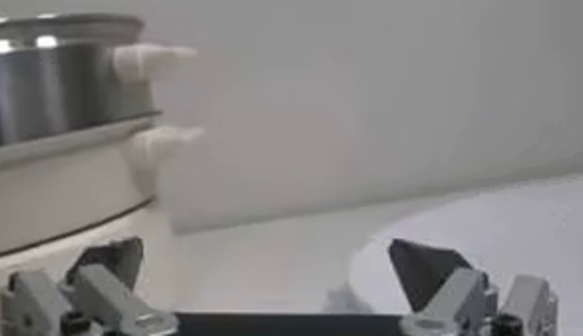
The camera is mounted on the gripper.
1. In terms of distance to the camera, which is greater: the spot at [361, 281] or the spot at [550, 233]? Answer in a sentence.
It's the spot at [550, 233].
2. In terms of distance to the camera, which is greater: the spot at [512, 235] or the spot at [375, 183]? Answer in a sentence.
It's the spot at [375, 183].
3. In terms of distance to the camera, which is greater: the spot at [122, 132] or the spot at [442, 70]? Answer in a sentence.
It's the spot at [442, 70].
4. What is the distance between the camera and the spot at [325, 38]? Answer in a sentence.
I'd say 74.1 centimeters.
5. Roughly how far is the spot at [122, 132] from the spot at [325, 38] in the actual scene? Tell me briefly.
Best guess: 37.4 centimeters.
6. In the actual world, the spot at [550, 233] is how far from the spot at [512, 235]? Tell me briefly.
About 2.7 centimeters.
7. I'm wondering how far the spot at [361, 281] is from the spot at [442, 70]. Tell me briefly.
Looks like 39.0 centimeters.
